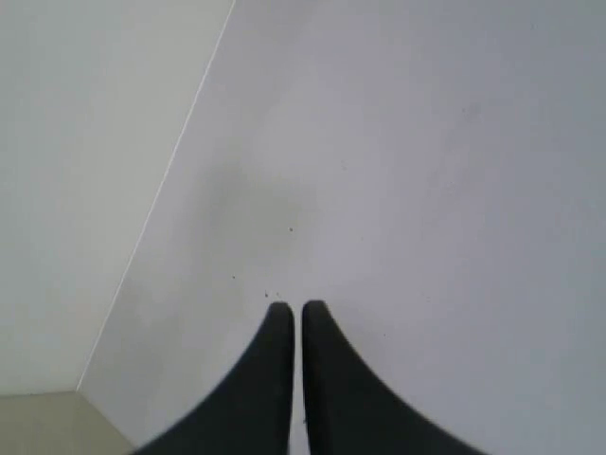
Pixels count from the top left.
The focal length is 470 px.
Which is more close to camera, the spot at column 255, row 93 or the spot at column 356, row 440?
Answer:
Closer: the spot at column 356, row 440
Along the viewing direction, how far away is the spot at column 192, row 166?
Answer:
About 110.6 cm from the camera.
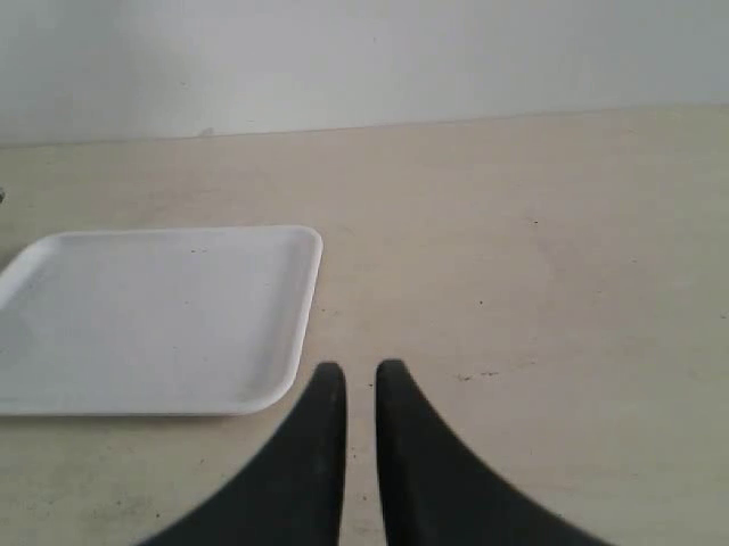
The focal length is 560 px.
Which is more close to camera, the spot at column 268, row 520 or the spot at column 456, row 221?
Answer:
Closer: the spot at column 268, row 520
Along the viewing direction, how far away is the spot at column 328, row 383?
Answer:
About 10.4 cm from the camera.
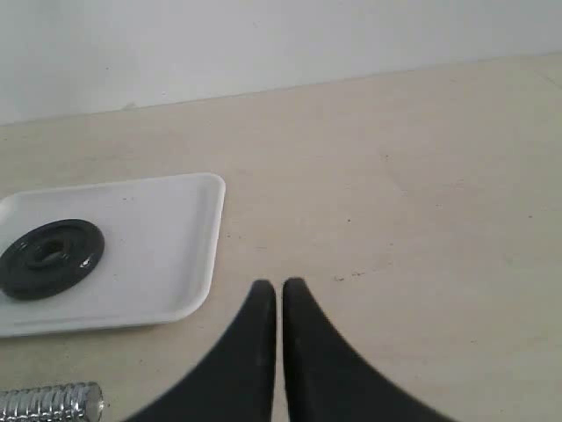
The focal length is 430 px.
Which is more close to camera, the spot at column 544, row 286 or the spot at column 539, row 385?
Answer:
Closer: the spot at column 539, row 385
Along the viewing direction, how far away is the spot at column 373, row 242?
Answer:
About 36.9 cm from the camera.
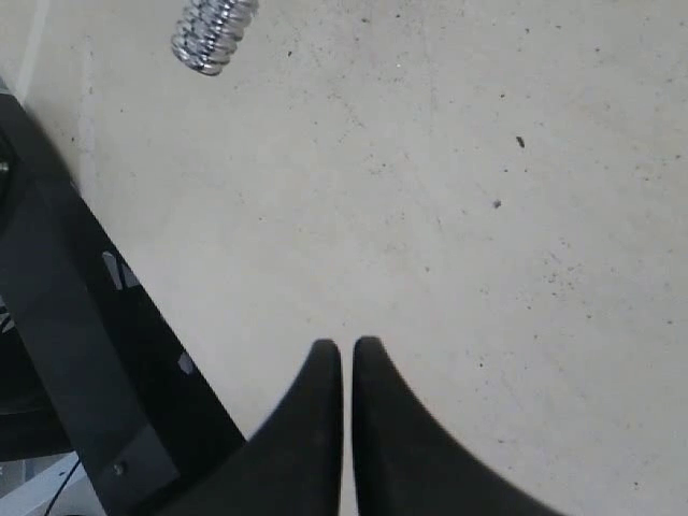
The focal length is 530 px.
Which is more close to camera, the spot at column 540, row 128 or the spot at column 272, row 249?
Answer:
Closer: the spot at column 540, row 128
Along the viewing direction, how far away is the spot at column 503, row 275?
Answer:
About 18.7 cm from the camera.
